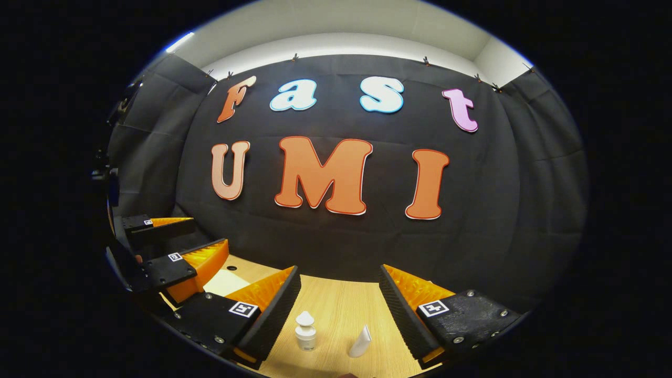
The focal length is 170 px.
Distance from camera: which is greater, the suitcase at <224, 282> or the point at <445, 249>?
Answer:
the point at <445, 249>
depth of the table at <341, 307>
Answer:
0.48 m
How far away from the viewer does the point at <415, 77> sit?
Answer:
0.56 m
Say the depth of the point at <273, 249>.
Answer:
0.68 m
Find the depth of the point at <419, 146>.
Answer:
0.57 m
